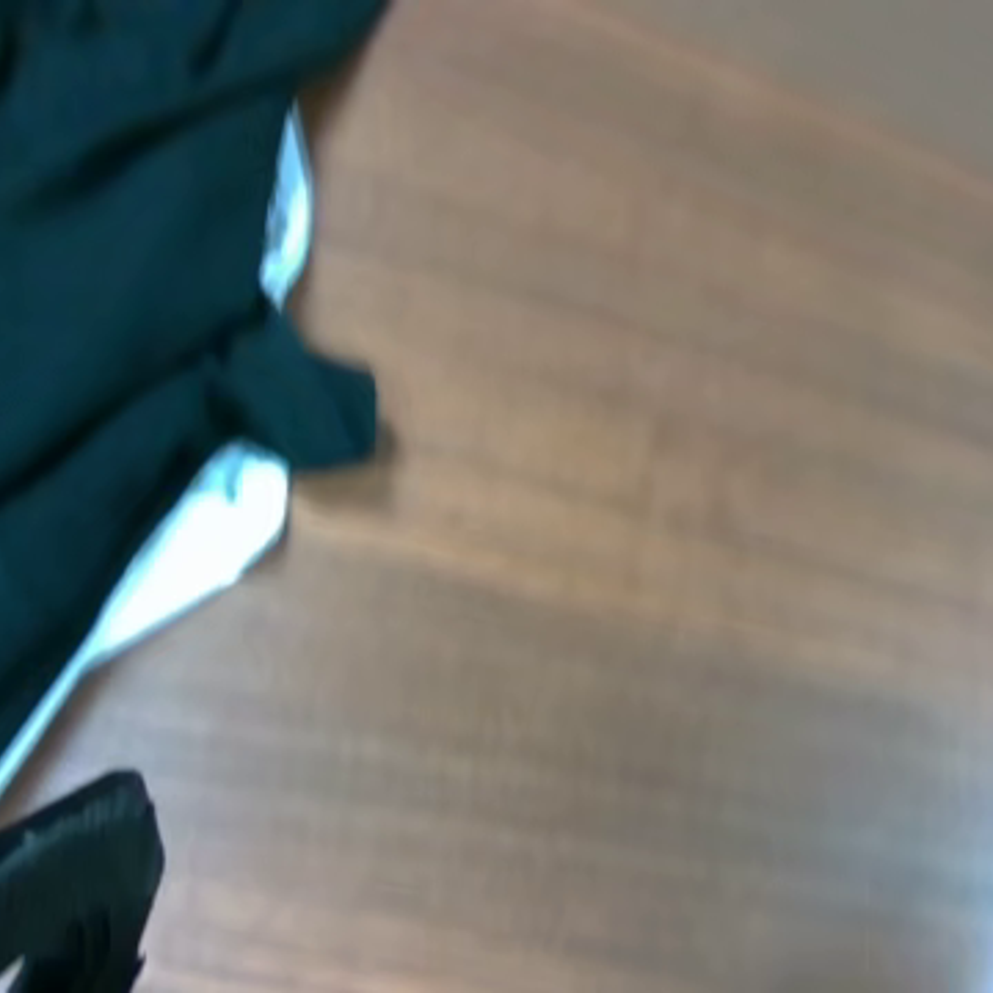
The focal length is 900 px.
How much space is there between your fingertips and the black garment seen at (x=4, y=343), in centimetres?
The fingertips are 27.0 centimetres from the black garment seen at (x=4, y=343).
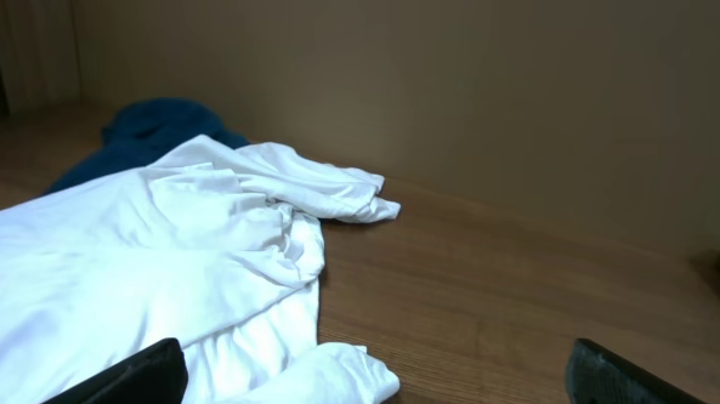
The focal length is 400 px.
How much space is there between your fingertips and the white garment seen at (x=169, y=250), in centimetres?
The fingertips are 28.5 centimetres from the white garment seen at (x=169, y=250).
